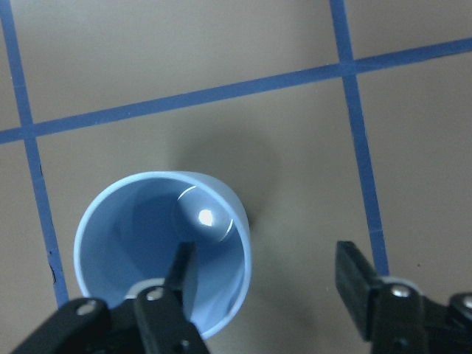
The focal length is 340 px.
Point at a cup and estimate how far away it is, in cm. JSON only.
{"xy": [133, 226], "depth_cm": 20.4}
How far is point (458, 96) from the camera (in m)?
0.244
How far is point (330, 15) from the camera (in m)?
0.244
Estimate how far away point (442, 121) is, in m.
0.245
